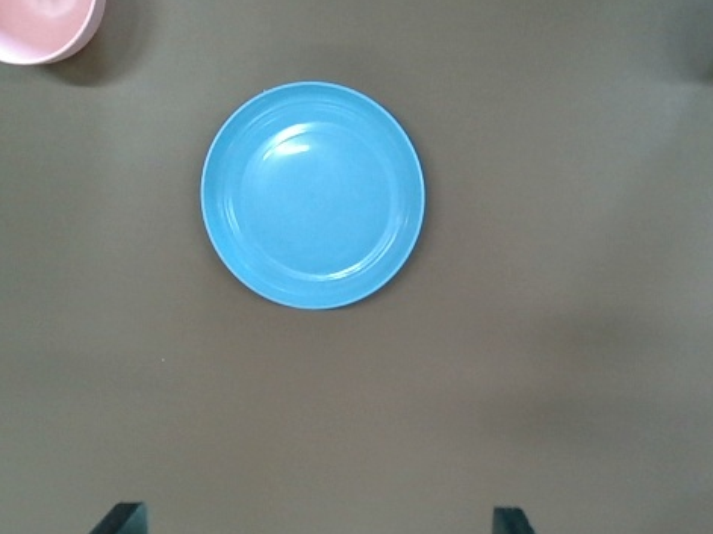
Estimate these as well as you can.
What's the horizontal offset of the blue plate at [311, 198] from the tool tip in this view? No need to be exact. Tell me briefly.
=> 3 cm left, roughly.
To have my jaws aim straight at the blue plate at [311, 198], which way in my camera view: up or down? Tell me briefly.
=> Go up to aim at the blue plate at [311, 198].
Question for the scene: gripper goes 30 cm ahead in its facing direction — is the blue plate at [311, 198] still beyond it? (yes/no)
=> Yes
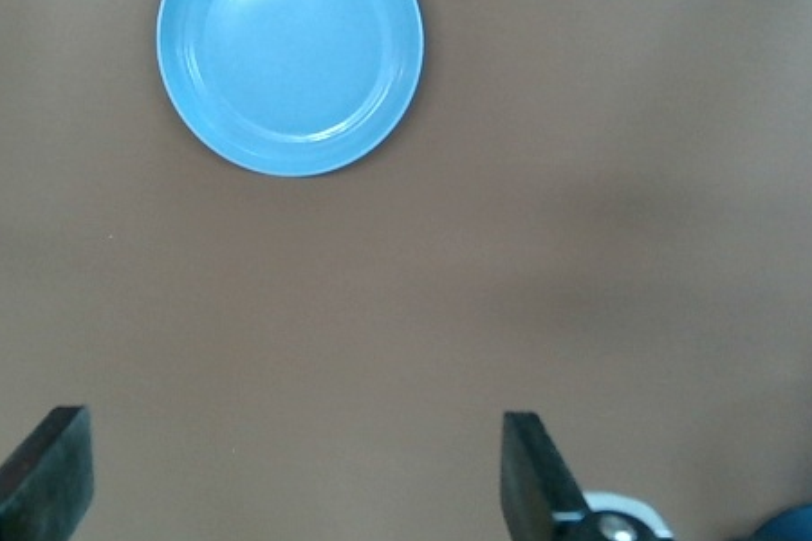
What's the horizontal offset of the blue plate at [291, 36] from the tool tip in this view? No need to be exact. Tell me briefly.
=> 3 cm left, roughly.
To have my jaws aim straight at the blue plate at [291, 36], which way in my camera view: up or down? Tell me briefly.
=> Go up to aim at the blue plate at [291, 36].
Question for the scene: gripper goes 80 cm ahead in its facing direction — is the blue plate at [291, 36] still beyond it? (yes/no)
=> No
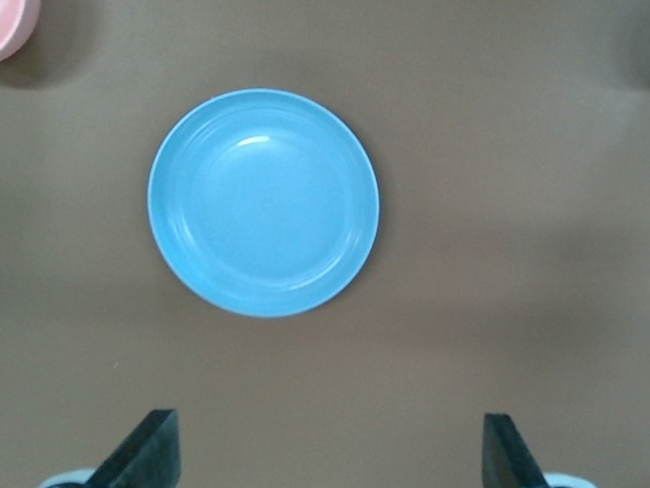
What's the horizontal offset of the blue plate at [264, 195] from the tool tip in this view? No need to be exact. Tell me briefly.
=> 8 cm left, roughly.
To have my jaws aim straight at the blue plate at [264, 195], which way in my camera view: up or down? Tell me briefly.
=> Go up to aim at the blue plate at [264, 195].
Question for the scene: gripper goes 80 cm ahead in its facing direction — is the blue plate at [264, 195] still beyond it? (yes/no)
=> No
